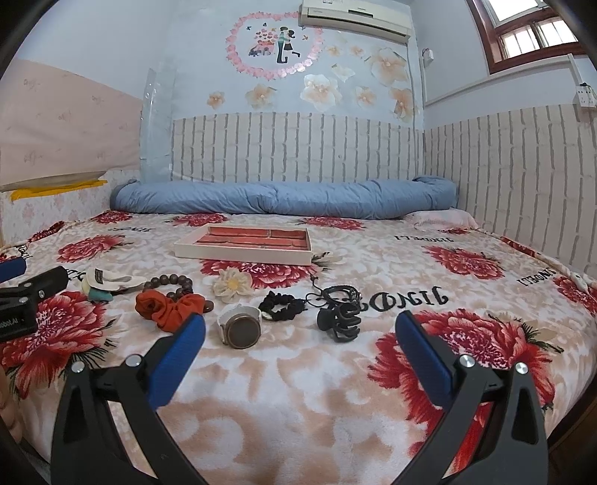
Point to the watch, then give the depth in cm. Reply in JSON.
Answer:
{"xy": [239, 328], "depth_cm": 24.0}

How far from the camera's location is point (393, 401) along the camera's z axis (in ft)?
0.529

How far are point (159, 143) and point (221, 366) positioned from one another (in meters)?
1.683

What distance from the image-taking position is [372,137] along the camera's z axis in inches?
55.53

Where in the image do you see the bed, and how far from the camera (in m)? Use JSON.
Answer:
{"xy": [317, 403], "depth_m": 0.166}

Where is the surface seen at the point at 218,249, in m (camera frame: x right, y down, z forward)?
(-0.182, 0.010, 0.494)

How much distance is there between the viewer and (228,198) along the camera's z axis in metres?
1.064

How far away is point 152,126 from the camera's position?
126.4 cm

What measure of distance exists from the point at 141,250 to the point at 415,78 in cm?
199.6

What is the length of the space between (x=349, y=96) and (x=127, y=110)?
151.6 centimetres

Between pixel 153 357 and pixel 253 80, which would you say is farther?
pixel 253 80

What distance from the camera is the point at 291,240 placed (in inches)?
27.31

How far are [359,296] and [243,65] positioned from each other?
1.661m

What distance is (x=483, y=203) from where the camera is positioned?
89.1cm

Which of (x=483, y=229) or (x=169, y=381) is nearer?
(x=169, y=381)

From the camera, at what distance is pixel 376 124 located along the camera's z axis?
4.536 feet

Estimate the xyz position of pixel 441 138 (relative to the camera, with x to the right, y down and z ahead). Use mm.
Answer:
(944, -703, 1198)

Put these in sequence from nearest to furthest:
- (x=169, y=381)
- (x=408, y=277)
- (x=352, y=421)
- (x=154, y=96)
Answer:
(x=169, y=381) < (x=352, y=421) < (x=408, y=277) < (x=154, y=96)

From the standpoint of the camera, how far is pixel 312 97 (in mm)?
1318
